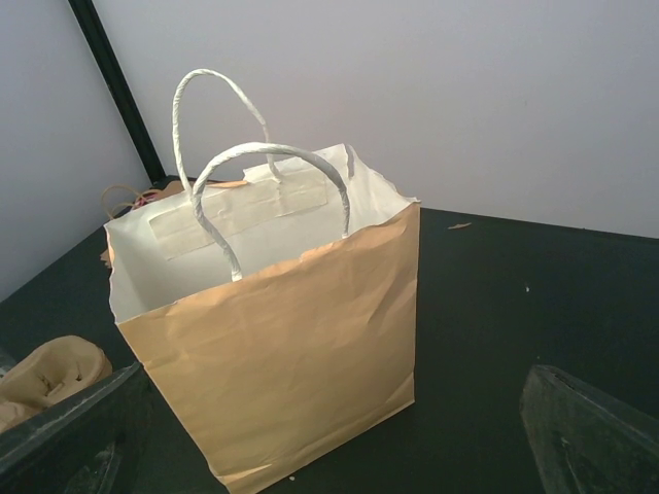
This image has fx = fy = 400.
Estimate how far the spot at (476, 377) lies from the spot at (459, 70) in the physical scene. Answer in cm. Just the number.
41.9
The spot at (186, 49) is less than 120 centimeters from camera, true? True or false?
true
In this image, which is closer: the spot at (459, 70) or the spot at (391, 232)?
spot at (391, 232)
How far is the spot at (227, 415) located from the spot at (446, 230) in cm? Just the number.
49.0
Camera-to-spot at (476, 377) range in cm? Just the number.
45.9
